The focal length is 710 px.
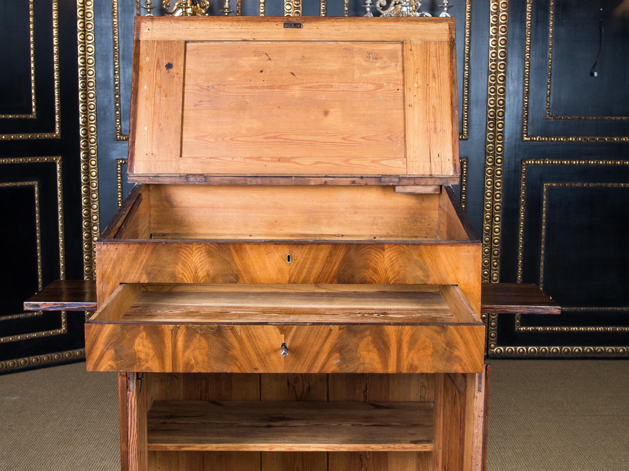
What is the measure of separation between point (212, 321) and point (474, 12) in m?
2.56

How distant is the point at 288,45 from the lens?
2522 millimetres

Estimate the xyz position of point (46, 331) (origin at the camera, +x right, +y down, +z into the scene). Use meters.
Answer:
(-1.40, 0.50, 3.67)

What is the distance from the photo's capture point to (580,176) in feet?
12.3

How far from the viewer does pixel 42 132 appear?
354cm

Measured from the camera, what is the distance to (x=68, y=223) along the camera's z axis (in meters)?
3.67

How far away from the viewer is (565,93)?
3.68m

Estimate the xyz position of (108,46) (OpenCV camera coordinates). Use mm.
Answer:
(-1045, -963, 3575)

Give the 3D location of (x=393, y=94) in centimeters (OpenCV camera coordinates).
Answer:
(27, -49, 247)

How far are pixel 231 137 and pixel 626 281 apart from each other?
2.49 m

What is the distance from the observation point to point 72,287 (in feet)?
7.95

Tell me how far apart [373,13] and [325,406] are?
84.4 inches

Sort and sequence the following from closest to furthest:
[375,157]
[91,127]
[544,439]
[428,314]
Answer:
[428,314] < [375,157] < [544,439] < [91,127]

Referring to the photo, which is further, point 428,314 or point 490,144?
point 490,144

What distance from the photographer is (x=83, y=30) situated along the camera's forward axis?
356 centimetres

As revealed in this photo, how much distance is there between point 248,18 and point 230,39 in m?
0.10

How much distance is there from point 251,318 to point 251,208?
0.67 meters

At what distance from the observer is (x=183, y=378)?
2372 mm

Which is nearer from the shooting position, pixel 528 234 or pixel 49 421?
pixel 49 421

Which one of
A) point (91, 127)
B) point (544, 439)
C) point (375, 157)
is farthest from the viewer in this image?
point (91, 127)

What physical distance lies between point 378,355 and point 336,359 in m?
0.10

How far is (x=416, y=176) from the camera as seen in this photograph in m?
2.36
